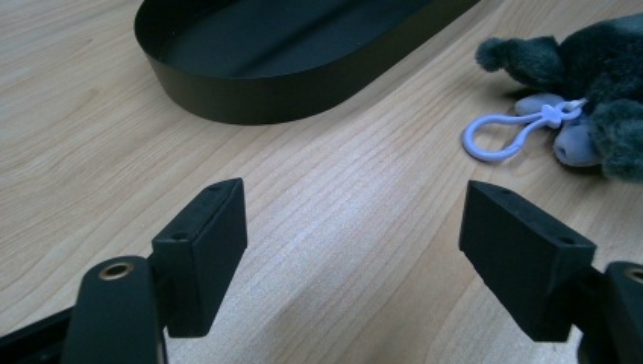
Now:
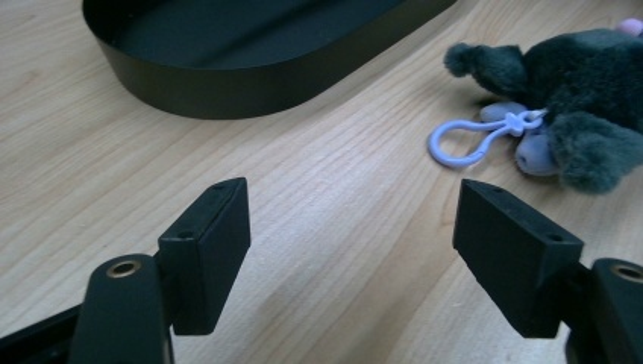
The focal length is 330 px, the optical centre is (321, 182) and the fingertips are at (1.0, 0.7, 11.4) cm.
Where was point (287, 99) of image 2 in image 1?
[320, 103]
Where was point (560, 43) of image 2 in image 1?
[598, 30]
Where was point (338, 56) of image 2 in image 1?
[370, 59]
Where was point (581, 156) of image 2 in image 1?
[625, 144]
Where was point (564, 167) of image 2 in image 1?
[607, 156]
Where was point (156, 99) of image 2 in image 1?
[200, 108]
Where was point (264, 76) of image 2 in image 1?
[300, 82]
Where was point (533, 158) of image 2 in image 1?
[572, 149]
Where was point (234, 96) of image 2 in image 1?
[272, 102]
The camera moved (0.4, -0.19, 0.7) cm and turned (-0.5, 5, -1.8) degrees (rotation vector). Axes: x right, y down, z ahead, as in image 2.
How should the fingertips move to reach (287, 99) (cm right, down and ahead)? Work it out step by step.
In image 1: (320, 103)
Lens distortion: small
Corrected for the turn = (320, 103) rotated by (0.5, -5, 1.8) degrees = (294, 99)
Shift in x = 294 − 287 = 7 px, too small to triangulate
Depth by eye ≈ 17.2 cm
Right of the camera = (x − centre x) × depth ÷ focal length = (287 − 321) × 17.2 ÷ 330 = -1.8 cm
Down from the camera = (y − centre y) × depth ÷ focal length = (99 − 182) × 17.2 ÷ 330 = -4.3 cm
Offset = (right, down, depth) − fingertips = (-1.8, -4.3, 17.2) − (1.0, 0.7, 11.4) = (-2.8, -5.0, 5.8) cm
Between the fingers? no
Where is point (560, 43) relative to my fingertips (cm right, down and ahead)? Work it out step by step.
In image 1: (598, 30)
Lens distortion: small
Corrected for the turn = (598, 30) rotated by (0.5, -5, 1.8) degrees = (557, 44)
Shift in x = 557 − 560 = -3 px, too small to triangulate
Depth by eye ≈ 15.1 cm
Right of the camera = (x − centre x) × depth ÷ focal length = (560 − 321) × 15.1 ÷ 330 = 10.9 cm
Down from the camera = (y − centre y) × depth ÷ focal length = (43 − 182) × 15.1 ÷ 330 = -6.4 cm
Offset = (right, down, depth) − fingertips = (10.9, -6.4, 15.1) − (1.0, 0.7, 11.4) = (9.9, -7.1, 3.7) cm
Between the fingers? no
